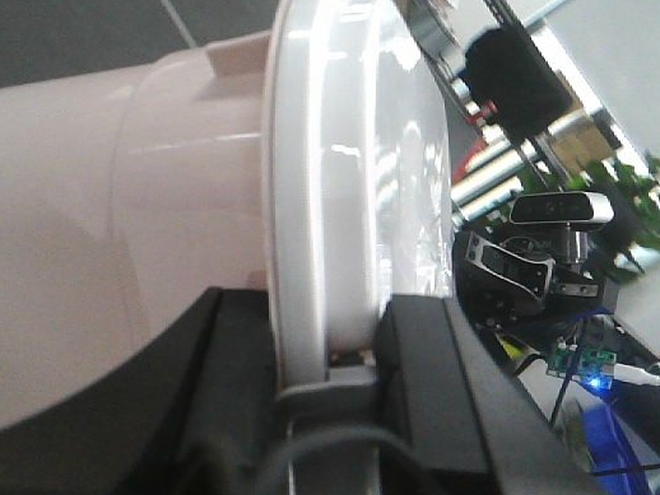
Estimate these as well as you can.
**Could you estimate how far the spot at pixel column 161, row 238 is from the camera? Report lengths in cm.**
11.7 cm

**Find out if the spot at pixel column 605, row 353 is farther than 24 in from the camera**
nope

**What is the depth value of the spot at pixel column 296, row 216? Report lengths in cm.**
9.7 cm

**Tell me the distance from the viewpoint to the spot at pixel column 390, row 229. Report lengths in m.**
0.137 m

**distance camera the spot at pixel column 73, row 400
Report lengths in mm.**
76 mm

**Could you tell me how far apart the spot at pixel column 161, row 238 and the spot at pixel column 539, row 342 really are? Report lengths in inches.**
14.6 in

